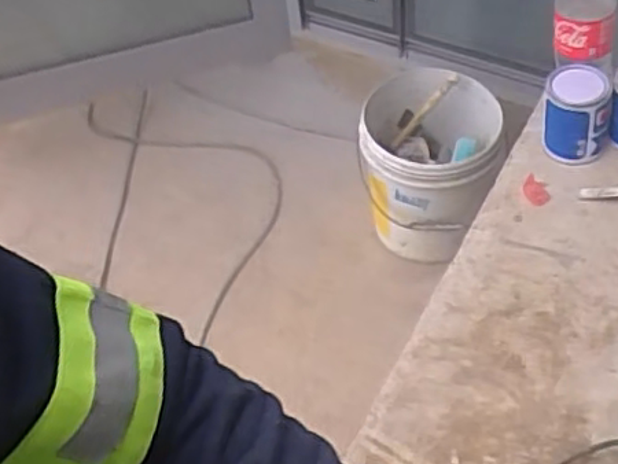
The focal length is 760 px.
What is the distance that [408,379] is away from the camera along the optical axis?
993mm

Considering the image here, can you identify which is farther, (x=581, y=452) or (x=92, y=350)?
(x=581, y=452)

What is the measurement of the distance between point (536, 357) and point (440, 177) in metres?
0.62

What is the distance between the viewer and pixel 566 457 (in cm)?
87.3

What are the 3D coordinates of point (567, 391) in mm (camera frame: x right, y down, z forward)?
(320, 197, 926)

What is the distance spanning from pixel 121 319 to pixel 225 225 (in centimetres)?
172.8

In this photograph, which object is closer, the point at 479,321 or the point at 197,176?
the point at 479,321

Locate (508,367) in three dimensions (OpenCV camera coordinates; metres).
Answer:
(0.254, 0.171, 0.959)

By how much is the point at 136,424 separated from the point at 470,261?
81.7 centimetres

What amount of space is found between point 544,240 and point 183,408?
82.8 cm

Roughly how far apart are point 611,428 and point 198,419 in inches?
26.82

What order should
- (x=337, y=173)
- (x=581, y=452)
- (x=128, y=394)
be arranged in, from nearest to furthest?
(x=128, y=394)
(x=581, y=452)
(x=337, y=173)

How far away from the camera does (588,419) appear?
0.90m

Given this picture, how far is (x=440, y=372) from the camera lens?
38.79 inches

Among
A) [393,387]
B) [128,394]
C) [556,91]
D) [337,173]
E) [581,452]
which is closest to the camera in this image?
[128,394]

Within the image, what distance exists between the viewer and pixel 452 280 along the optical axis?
1.08 m

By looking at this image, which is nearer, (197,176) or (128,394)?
(128,394)

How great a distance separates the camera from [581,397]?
917 mm

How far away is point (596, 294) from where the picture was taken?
1.00 m

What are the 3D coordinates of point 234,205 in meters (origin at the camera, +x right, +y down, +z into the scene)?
(-0.191, -0.076, 2.101)

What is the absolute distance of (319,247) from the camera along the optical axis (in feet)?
6.27

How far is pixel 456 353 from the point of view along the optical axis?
99.1 cm

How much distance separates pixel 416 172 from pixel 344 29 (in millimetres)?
619
